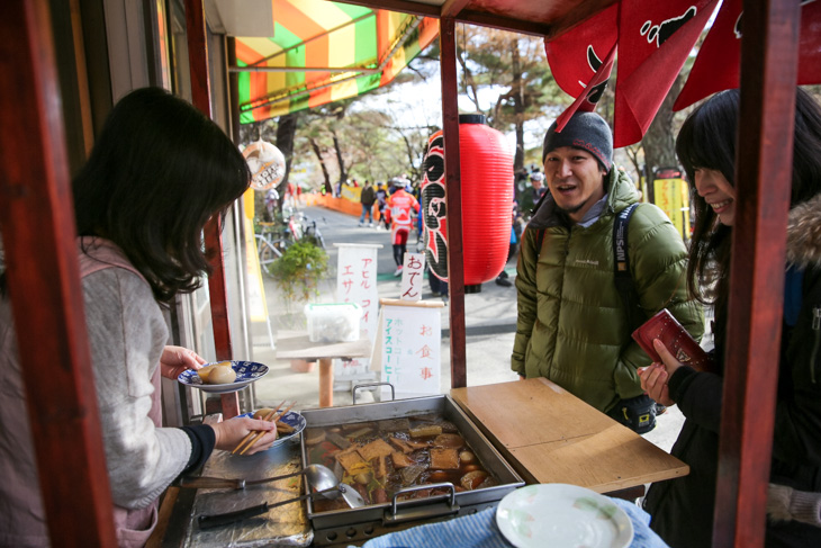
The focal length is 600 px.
For the red wallet at (671, 341), the width is 0.09 meters.
The distance from the camera to the metal ladle at (313, 477) is 1.05 meters.
Physically, the red paper lantern at (474, 203) is about 0.62 meters in length.
